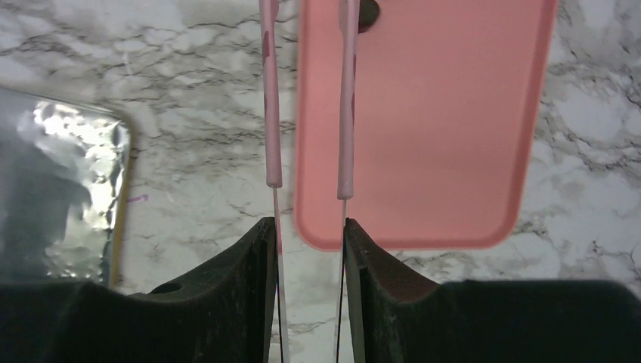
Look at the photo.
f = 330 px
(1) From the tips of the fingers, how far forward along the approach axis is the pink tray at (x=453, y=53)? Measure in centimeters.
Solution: 19.1 cm
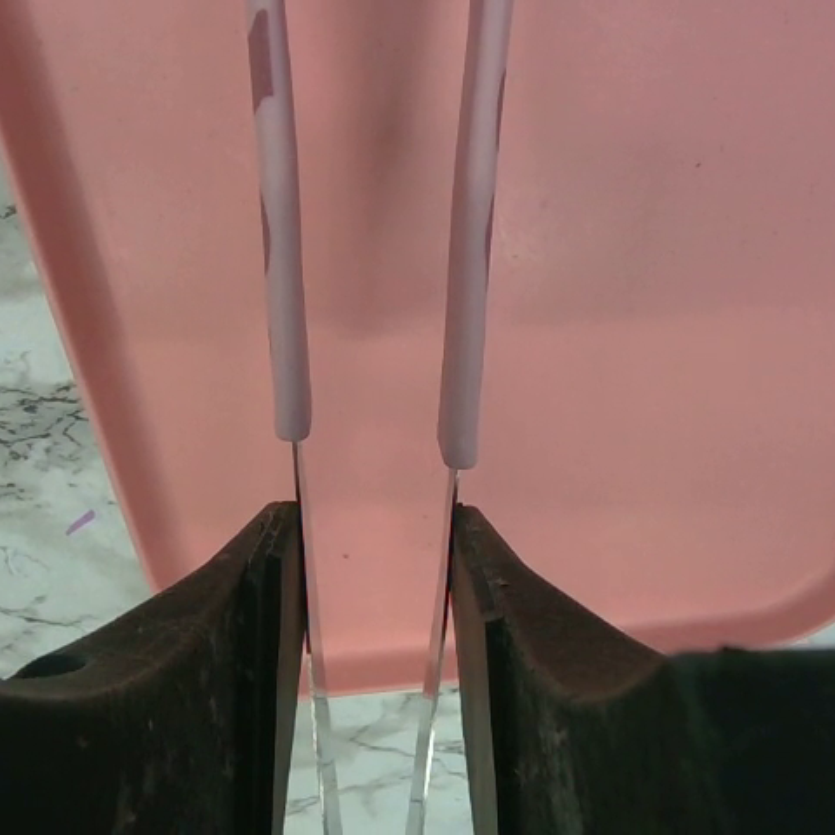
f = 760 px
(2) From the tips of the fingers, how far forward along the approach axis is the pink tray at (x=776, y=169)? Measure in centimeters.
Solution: 7.2 cm
